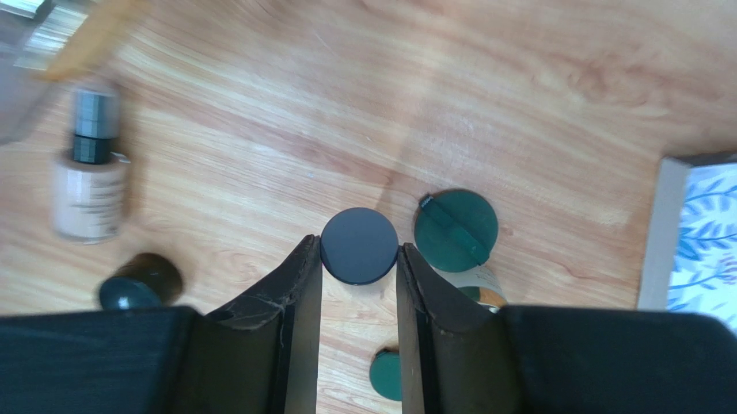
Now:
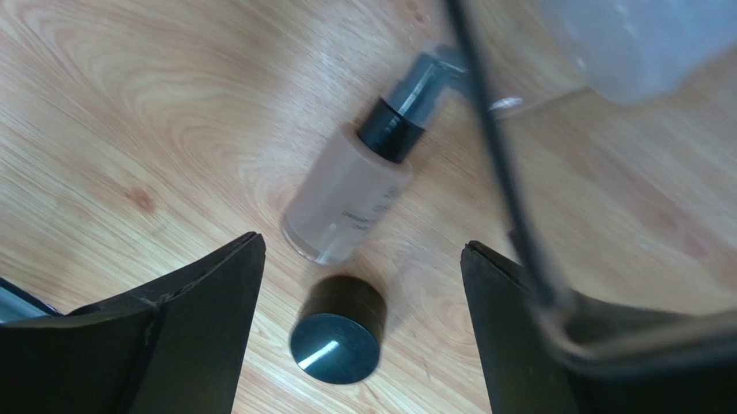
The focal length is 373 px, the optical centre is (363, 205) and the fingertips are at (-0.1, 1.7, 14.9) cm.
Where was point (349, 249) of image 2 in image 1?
[99, 229]
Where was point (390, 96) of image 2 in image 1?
[74, 128]
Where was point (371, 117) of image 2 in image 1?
[74, 144]
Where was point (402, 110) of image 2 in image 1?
[86, 133]
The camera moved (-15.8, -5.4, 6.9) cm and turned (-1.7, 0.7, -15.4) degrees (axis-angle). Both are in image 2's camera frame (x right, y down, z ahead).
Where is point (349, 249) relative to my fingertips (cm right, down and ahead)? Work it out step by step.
Match in image 1: (99, 229)
Lens distortion: small
Without the rotation = (99, 229) rotated by (1.7, -0.7, 15.4) degrees = (96, 146)
Shift in x = 96 - 349 = -253 px
Pixels from centre = 96 - 363 = -267 px
Depth = (focal length * move right - pixels from centre * move ahead) / shift = (373 * (-15.8) - (-267) * 6.9) / (-253) = (-5893.4 - (-1842.3)) / (-253) = -4051.1 / (-253) = 16.0 cm
Right of the camera = (x - centre x) * depth / focal length = (349 - 363) * 16.0 / 373 = -0.6 cm
Down from the camera = (y - centre y) * depth / focal length = (249 - 205) * 16.0 / 373 = 1.9 cm
Offset = (right, down, depth) - fingertips = (-0.6, 1.9, 16.0) - (-0.1, 1.7, 14.9) = (-0.5, 0.2, 1.1) cm
Between the fingers? maybe
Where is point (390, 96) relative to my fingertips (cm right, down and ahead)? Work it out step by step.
Match in image 1: (74, 128)
Lens distortion: small
Without the rotation = (74, 128) rotated by (1.7, -0.7, 15.4) degrees = (97, 39)
Shift in x = 97 - 390 = -293 px
Pixels from centre = 97 - 363 = -266 px
Depth = (focal length * move right - pixels from centre * move ahead) / shift = (373 * (-15.8) - (-266) * 6.9) / (-293) = (-5893.4 - (-1835.4)) / (-293) = -4058 / (-293) = 13.8 cm
Right of the camera = (x - centre x) * depth / focal length = (390 - 363) * 13.8 / 373 = 1.0 cm
Down from the camera = (y - centre y) * depth / focal length = (96 - 205) * 13.8 / 373 = -4.0 cm
Offset = (right, down, depth) - fingertips = (1.0, -4.0, 13.8) - (-0.1, 1.7, 14.9) = (1.1, -5.7, -1.1) cm
Between the fingers? no
